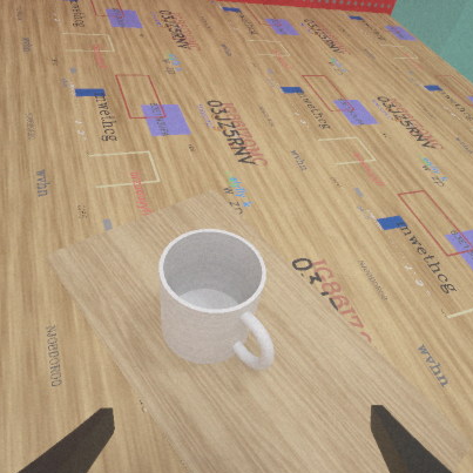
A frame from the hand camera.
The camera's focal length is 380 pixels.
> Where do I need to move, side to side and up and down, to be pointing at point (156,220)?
left by 11.5cm, then up by 5.4cm
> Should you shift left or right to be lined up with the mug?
left
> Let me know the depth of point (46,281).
approximately 35.3cm
